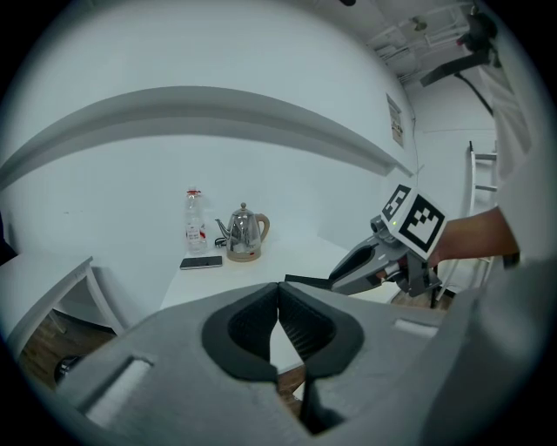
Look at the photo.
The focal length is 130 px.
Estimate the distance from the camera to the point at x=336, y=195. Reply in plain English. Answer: That's 91.3 cm.
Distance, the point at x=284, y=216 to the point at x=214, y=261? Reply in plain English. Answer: Roughly 45.9 cm in a straight line.
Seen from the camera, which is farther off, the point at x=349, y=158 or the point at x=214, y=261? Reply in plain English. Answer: The point at x=349, y=158 is further away.
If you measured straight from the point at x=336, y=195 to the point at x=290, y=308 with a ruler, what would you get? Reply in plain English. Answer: They're about 96.1 cm apart.
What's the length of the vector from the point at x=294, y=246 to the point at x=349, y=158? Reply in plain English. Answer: approx 79.7 cm
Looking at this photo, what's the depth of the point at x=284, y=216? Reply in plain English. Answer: The camera is 78.9 cm from the point at x=284, y=216.
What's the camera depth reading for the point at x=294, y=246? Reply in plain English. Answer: About 73.8 cm.
